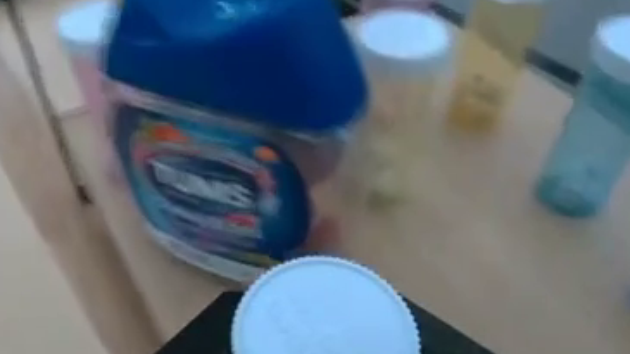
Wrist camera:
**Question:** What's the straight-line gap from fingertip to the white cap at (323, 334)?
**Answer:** 3.1 cm

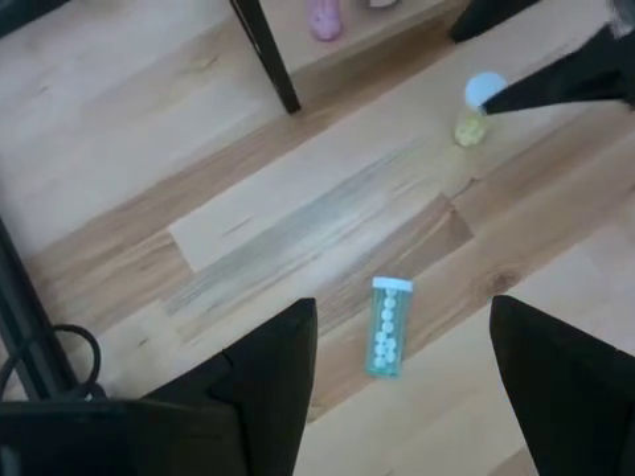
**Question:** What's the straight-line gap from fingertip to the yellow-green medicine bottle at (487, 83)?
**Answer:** 20.9 cm

